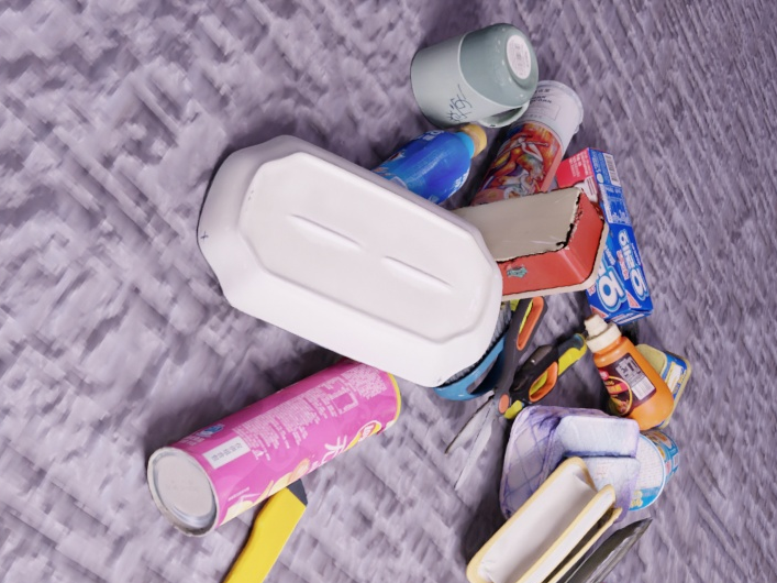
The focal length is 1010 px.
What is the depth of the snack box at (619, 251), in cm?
120.9
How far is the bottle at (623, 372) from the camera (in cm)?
118.6
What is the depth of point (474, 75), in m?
0.98
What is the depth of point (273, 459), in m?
0.75
